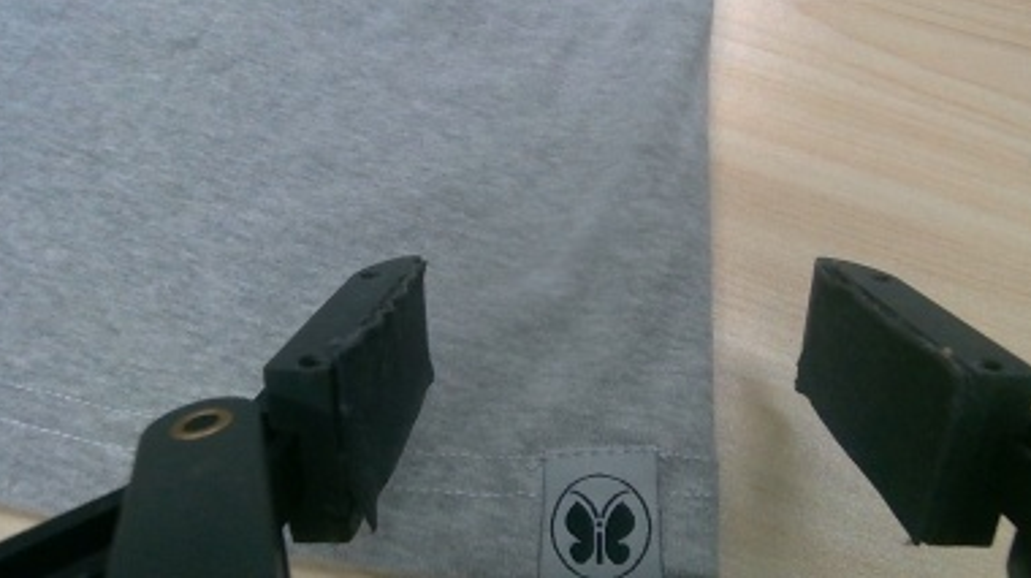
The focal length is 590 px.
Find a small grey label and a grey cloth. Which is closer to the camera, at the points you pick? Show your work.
Small grey label: pixel (598, 508), depth ≈ 11.0 cm
Grey cloth: pixel (299, 101), depth ≈ 15.8 cm
Compare the depths: 11.0 < 15.8
Closer: small grey label
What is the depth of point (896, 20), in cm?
17.4
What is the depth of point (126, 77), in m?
0.16
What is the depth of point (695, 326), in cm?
12.8
